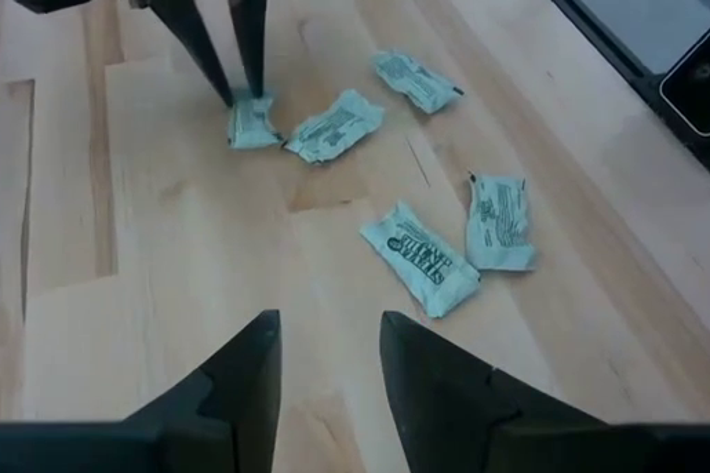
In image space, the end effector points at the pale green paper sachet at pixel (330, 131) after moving up.
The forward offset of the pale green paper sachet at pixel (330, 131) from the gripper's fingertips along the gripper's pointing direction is one hundred sixty-five millimetres.
